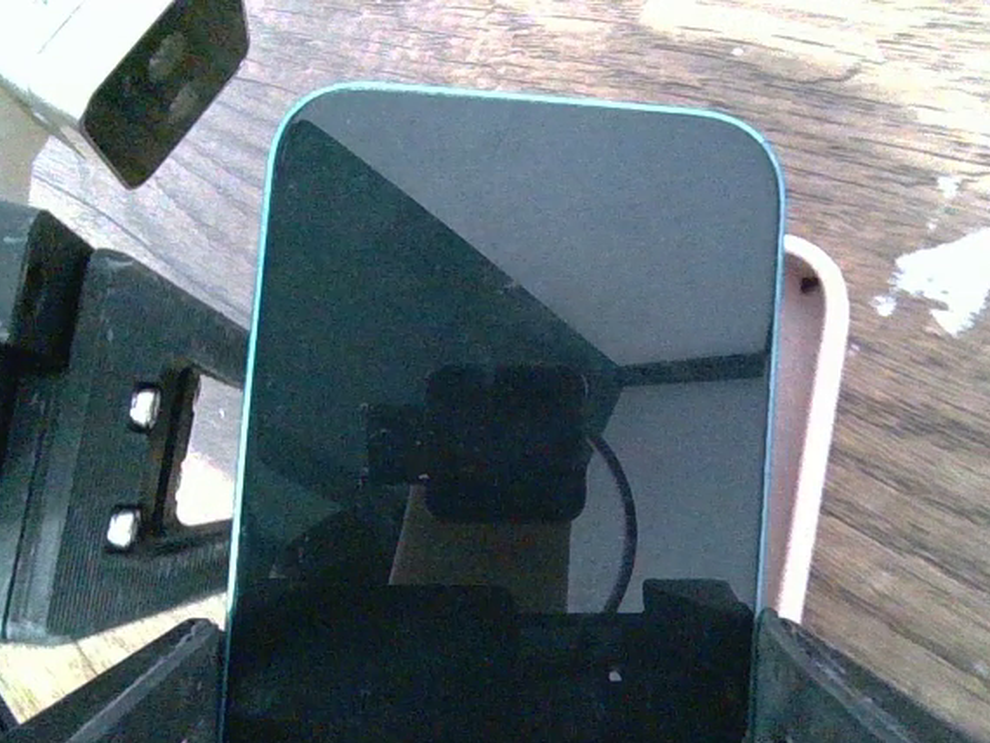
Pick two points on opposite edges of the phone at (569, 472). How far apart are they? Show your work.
True size ≈ 7.0 cm
Endpoints: (242, 454), (766, 484)
Size in the image = √((766 − 242)² + (484 − 454)²) = 525 px
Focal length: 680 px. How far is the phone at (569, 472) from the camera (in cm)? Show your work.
Depth = focal length × true size / size in the image = 680 × 7.0 / 525 = 9.1 cm
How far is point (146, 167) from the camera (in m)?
0.143
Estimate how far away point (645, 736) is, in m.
0.089
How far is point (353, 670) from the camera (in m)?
0.089
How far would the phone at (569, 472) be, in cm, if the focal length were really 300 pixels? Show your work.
Depth = focal length × true size / size in the image = 300 × 7.0 / 525 = 4.0 cm
